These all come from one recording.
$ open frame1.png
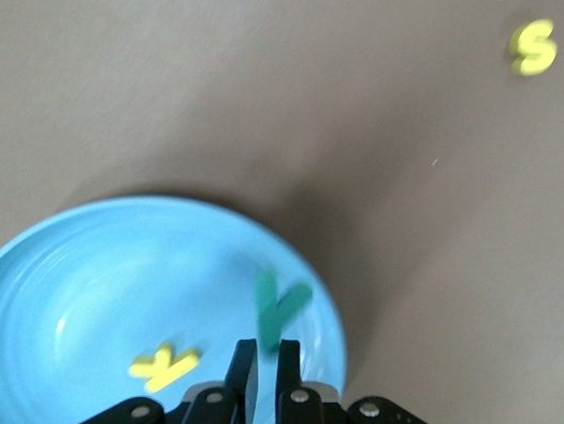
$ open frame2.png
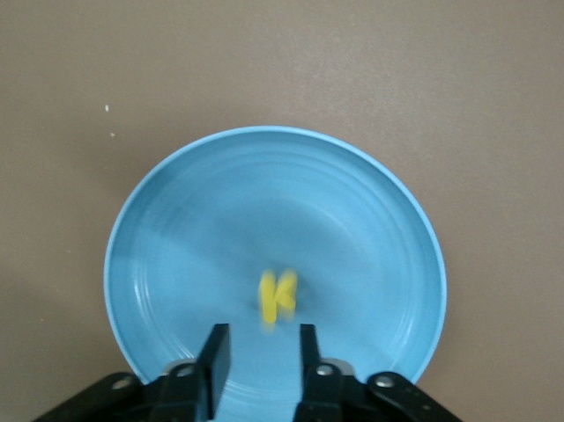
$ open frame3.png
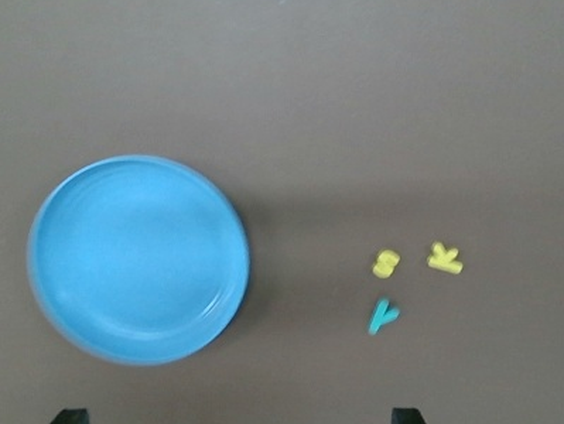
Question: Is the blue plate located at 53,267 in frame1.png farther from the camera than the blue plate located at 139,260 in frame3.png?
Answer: no

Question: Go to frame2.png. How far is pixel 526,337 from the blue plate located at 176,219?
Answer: approx. 234 millimetres

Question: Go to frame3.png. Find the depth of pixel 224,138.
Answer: approx. 502 millimetres

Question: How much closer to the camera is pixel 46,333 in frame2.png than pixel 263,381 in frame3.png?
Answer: 310 millimetres

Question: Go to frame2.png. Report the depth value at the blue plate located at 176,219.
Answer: approx. 208 millimetres

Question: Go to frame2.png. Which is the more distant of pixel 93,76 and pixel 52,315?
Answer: pixel 52,315

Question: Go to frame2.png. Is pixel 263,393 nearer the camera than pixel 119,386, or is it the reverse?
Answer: pixel 119,386

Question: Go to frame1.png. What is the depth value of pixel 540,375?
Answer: approx. 275 millimetres

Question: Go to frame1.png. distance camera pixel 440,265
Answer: approx. 244 millimetres

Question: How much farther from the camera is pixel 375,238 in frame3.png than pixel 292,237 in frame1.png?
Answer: 295 millimetres

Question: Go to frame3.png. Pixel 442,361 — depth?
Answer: approx. 554 millimetres

